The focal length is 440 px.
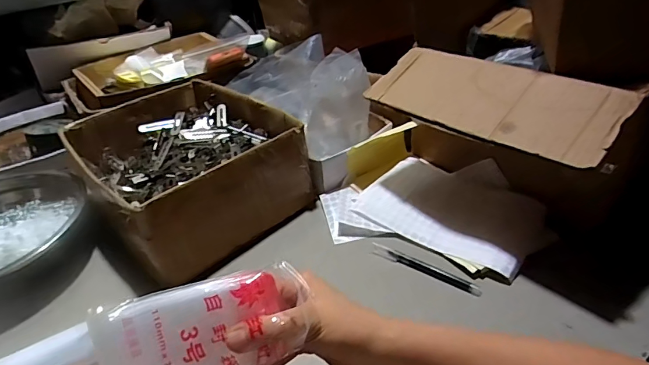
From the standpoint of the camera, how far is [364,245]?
557mm

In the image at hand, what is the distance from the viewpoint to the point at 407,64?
1.901 ft

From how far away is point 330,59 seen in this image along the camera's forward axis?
639mm

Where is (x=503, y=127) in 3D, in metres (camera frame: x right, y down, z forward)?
(0.188, -0.058, 0.460)

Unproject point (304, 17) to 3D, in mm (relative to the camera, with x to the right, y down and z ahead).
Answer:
(-35, -300, 791)

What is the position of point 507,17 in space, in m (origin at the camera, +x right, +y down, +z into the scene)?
(0.272, -0.246, 0.649)

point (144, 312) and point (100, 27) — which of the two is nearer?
point (144, 312)

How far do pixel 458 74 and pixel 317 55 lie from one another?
252 millimetres

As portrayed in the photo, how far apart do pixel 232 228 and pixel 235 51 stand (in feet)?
1.296

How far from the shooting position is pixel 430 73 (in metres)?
0.556

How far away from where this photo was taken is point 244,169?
0.541 m

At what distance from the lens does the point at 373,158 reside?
67.5 cm

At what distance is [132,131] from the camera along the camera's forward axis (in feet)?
2.379

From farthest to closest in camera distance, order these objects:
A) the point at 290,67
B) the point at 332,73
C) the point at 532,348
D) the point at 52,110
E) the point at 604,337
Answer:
the point at 52,110 → the point at 290,67 → the point at 332,73 → the point at 604,337 → the point at 532,348

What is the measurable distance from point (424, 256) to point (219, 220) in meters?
0.255

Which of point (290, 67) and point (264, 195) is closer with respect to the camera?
point (264, 195)

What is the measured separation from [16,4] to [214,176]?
25.42 inches

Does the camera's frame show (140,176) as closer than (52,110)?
Yes

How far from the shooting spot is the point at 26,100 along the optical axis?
89.1 centimetres

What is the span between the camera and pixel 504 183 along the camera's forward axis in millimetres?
579

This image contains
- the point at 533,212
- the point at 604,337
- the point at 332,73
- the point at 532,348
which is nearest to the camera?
the point at 532,348

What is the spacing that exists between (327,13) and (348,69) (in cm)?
15.5

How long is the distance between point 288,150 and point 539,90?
305 millimetres
